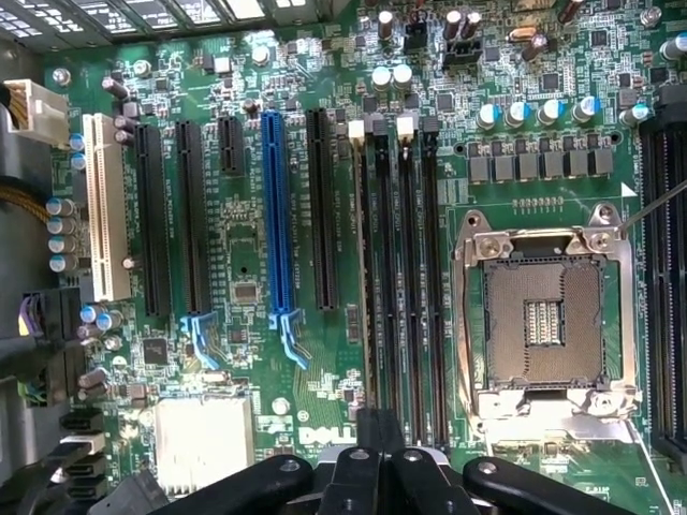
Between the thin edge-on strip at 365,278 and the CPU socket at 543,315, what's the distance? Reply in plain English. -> In the real scene, the thin edge-on strip at 365,278 and the CPU socket at 543,315 are separated by 8.1 cm, point to point.
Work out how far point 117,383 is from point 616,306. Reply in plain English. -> As the crow flies, point 117,383 to point 616,306 is 23.8 cm.
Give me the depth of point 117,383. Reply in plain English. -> Point 117,383 is at a depth of 20.9 cm.
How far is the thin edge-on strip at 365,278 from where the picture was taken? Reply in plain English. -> From the viewpoint of this photo, the thin edge-on strip at 365,278 is 19.3 cm away.
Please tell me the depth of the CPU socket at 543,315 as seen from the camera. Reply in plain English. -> From the lens, the CPU socket at 543,315 is about 18.7 cm away.
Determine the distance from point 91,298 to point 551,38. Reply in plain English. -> Point 91,298 and point 551,38 are 24.4 cm apart.
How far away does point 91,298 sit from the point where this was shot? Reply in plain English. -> The camera depth at point 91,298 is 20.3 cm.
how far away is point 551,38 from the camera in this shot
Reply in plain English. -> Seen from the camera, point 551,38 lies at a depth of 18.4 cm.
